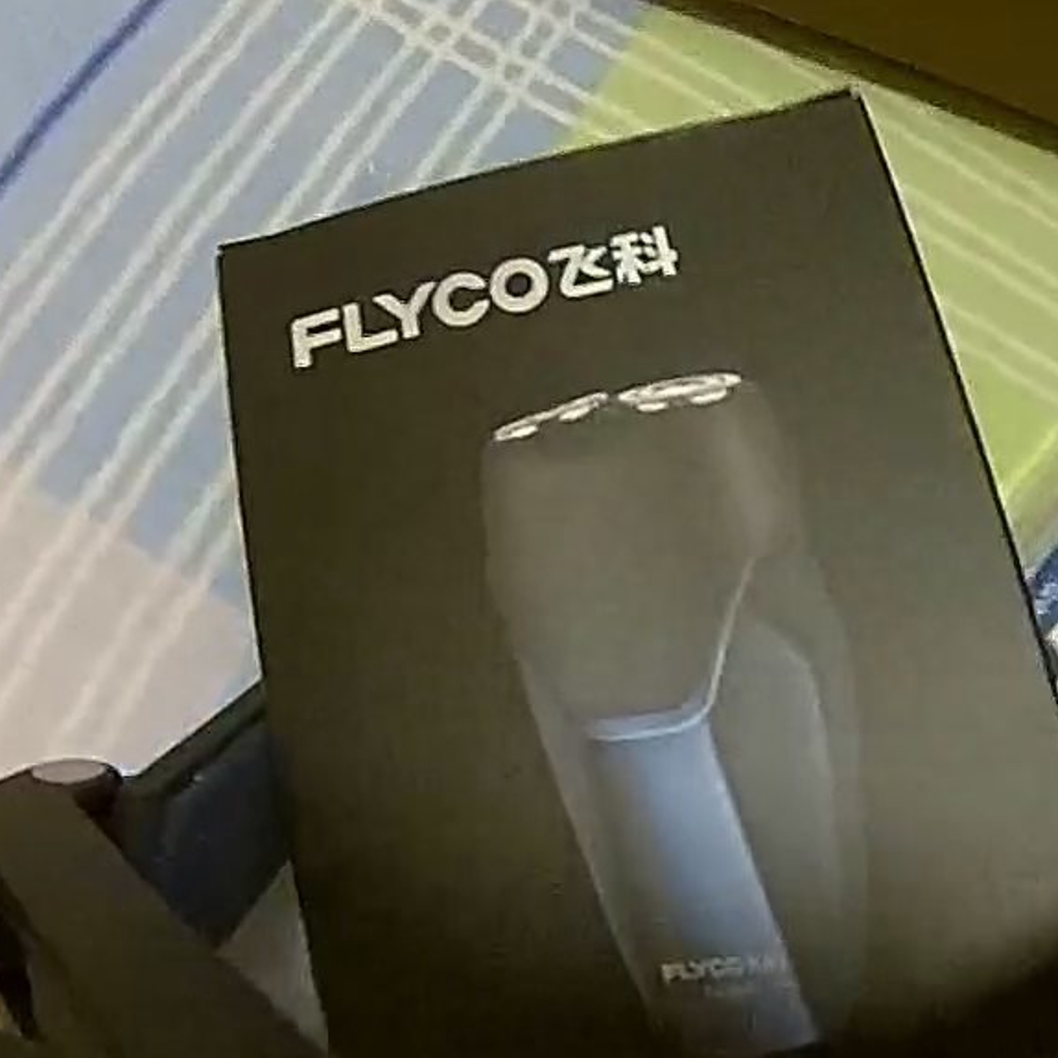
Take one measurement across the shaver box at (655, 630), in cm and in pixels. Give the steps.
Real span ≈ 7.2 cm
Endpoints: (269, 713), (1012, 555)
Span in pixels = √((1012 − 269)² + (713 − 555)²) = 760 px
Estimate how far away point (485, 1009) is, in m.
0.11
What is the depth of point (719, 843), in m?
0.11
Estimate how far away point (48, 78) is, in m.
0.20
